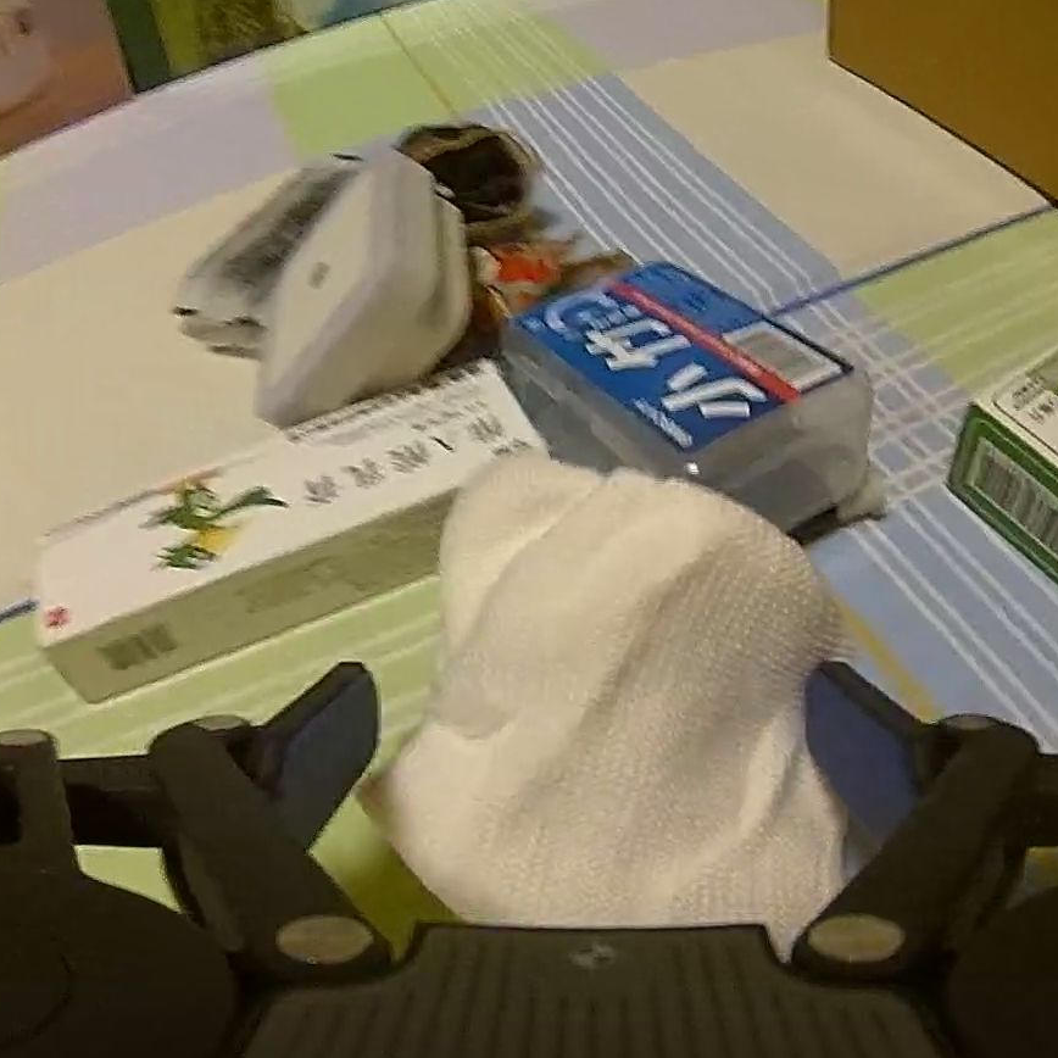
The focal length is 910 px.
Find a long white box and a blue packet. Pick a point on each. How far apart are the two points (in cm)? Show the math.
Long white box: at (276, 539), depth ≈ 19.1 cm
Blue packet: at (688, 380), depth ≈ 19.5 cm
Gap in the image plane ≈ 9.6 cm
Depth gap = 19.5 - 19.1 = 0.4 cm
Straight-line distance = √(gap in the image plane² + depth gap²) = √(9.6² + 0.4²) = 9.6 cm
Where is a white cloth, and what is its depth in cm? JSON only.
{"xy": [628, 661], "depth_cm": 13.0}
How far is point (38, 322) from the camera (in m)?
0.290
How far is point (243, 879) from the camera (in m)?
0.067
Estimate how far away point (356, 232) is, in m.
0.215
